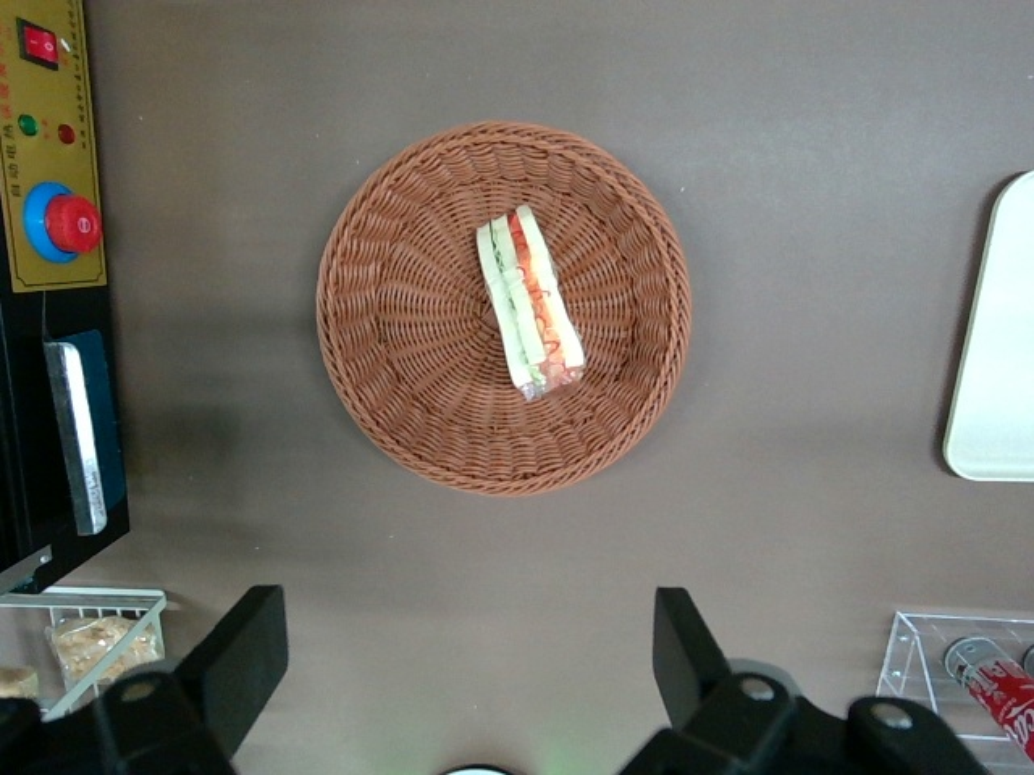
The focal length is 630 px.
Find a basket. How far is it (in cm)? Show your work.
Pixel: (411, 346)
Edges: (317, 309), (689, 309)
Size in pixels = 689 - 317 = 372 px
Physical size ≈ 29.2 cm
Distance = focal length × physical size / size in pixels = 630 × 29.2 / 372 = 49.5 cm
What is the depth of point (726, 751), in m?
0.086
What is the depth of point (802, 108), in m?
0.489
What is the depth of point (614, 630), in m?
0.621
